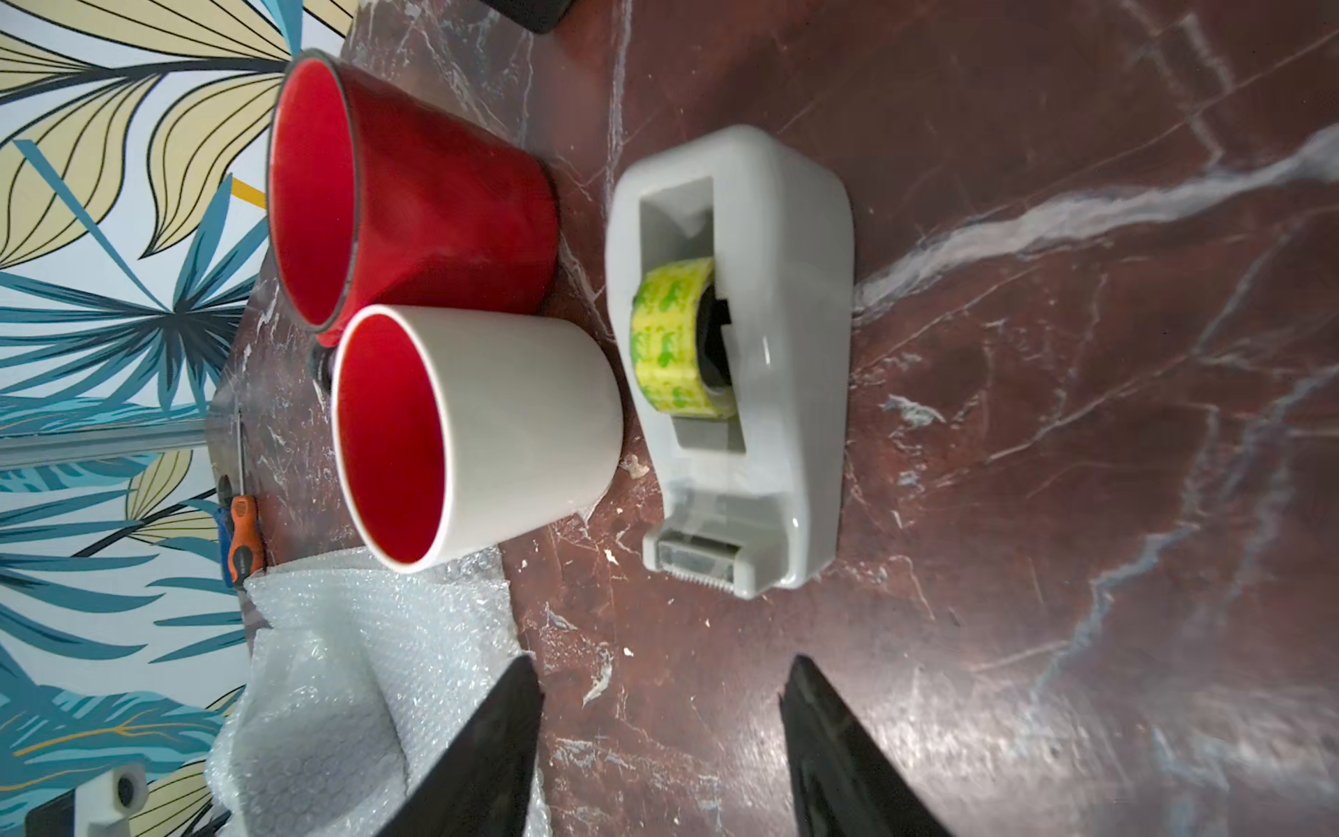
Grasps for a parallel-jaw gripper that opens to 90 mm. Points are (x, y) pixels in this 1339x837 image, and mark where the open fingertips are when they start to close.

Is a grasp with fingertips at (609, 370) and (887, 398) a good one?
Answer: Yes

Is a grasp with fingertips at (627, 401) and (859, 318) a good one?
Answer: Yes

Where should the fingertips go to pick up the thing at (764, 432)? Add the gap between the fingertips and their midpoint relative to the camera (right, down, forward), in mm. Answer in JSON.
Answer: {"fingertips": [[620, 365], [865, 364]], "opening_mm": 78, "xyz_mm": [19, -13, 136]}

